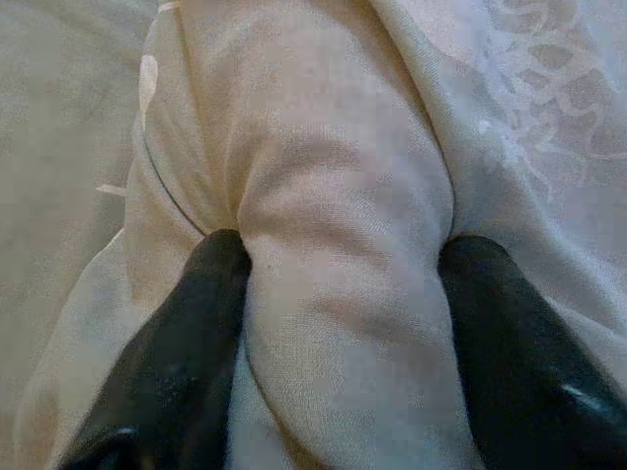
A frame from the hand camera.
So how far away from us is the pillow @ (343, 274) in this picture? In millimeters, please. 66 mm
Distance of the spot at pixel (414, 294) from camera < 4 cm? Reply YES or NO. NO
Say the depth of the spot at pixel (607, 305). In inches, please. 3.8 in
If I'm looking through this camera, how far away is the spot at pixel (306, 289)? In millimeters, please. 67 mm
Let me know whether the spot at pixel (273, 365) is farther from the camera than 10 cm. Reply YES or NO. NO
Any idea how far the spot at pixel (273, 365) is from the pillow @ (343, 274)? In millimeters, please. 19 mm
